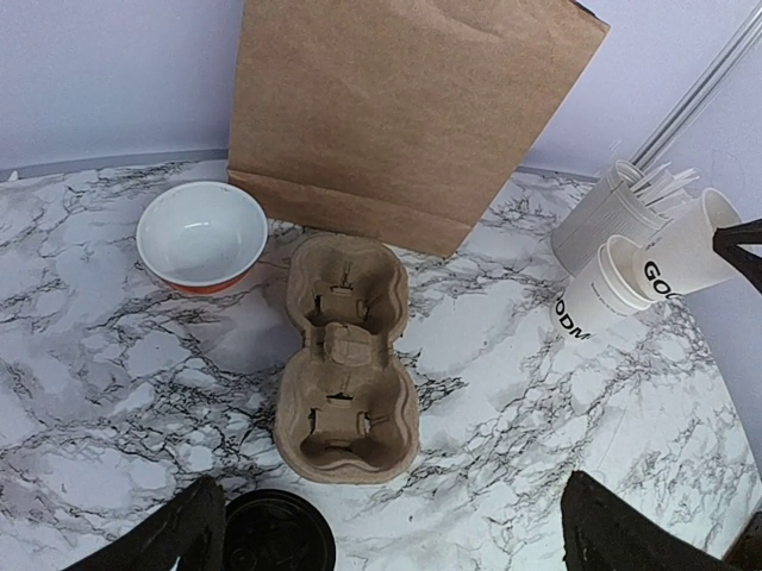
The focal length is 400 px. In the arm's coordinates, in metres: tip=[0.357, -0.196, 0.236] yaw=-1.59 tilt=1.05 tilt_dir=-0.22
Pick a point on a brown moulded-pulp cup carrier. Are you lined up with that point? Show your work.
Brown moulded-pulp cup carrier: pixel (345, 369)
Where the gripper would land, going straight down: (300, 515)
Offset right in the image ≈ 0.026 m
Offset up in the image ≈ 0.113 m
Image right, in the arm's axes = (cos(yaw), sin(yaw)) = (cos(-1.59), sin(-1.59)) = (-0.019, -1.000)
Image up, in the arm's axes = (-sin(yaw), cos(yaw)) = (1.000, -0.019)
Move = offset right × image right + offset up × image up = 0.026 × (-0.019, -1.000) + 0.113 × (1.000, -0.019) = (0.113, -0.028) m
New position = tip + move = (0.357, -0.196) + (0.113, -0.028) = (0.470, -0.224) m
Distance to move = √(0.113² + (-0.028)²) = 0.116 m
Lined up (within 0.02 m)? 0.116 ≥ 0.02, so no
